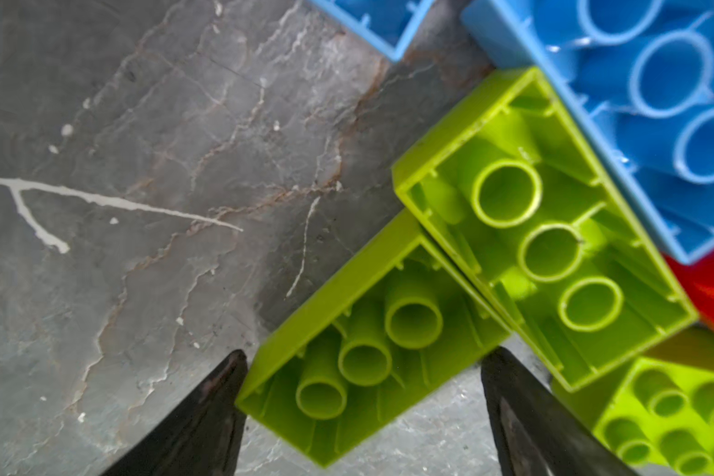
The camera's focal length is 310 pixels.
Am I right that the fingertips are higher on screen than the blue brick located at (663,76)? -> nope
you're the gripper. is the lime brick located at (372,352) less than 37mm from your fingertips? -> yep
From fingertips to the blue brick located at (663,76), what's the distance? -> 97mm
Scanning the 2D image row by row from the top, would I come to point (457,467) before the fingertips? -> nope
